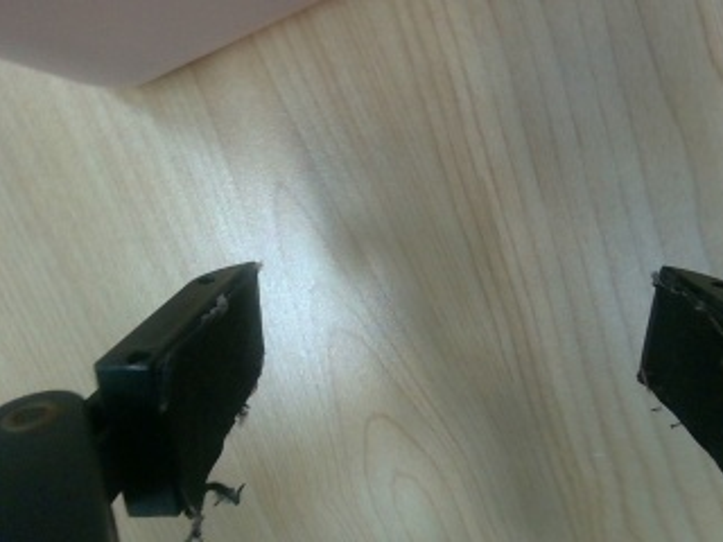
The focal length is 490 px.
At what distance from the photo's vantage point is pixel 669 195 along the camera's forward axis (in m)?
0.135

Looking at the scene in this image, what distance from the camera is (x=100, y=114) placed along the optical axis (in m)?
0.148

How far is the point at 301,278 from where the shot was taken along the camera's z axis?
15.0 centimetres

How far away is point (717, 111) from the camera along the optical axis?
0.426ft

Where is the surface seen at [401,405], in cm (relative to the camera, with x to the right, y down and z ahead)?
(1.3, 4.2, 15.4)

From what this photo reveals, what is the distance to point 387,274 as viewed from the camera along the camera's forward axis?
14.7cm

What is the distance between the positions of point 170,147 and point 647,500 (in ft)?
0.605

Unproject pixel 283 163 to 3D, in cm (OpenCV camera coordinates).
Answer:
(-2.2, -3.1, 14.5)

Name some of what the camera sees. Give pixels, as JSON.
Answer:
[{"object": "pink box", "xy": [93, 35]}]

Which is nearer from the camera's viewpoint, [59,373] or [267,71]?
[267,71]

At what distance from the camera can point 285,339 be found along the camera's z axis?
0.506ft

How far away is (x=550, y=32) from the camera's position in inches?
5.16

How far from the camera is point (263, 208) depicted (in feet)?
0.485

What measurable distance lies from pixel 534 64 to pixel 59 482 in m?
0.138

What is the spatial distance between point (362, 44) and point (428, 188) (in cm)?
4.4

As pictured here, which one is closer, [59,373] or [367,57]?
[367,57]

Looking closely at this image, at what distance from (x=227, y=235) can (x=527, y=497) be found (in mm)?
126

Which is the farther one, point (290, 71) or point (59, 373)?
point (59, 373)
